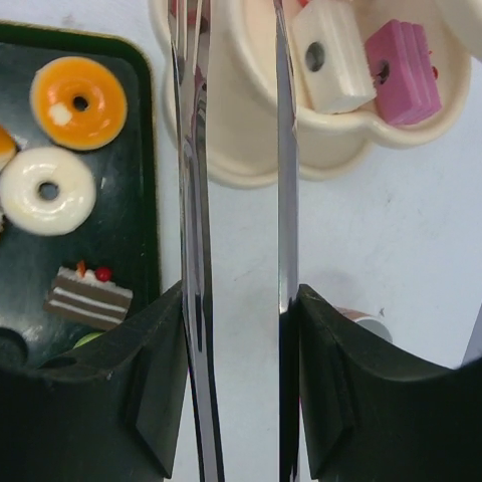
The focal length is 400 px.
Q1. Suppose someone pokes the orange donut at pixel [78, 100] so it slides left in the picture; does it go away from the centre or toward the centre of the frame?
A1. away from the centre

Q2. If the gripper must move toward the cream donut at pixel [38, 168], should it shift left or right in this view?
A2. left

